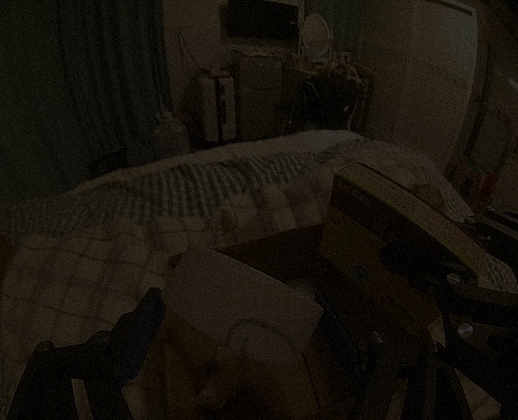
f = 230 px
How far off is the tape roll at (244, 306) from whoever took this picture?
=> 2.7in
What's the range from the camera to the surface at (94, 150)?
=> 65.6in
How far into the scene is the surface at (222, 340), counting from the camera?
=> 2.6in
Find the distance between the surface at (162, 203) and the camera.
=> 14.0in
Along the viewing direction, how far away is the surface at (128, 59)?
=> 55.4in
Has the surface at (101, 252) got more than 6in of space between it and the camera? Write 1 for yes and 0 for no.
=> 1
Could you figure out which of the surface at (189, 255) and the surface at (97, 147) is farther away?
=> the surface at (97, 147)
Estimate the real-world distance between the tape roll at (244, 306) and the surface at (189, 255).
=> 1.3in
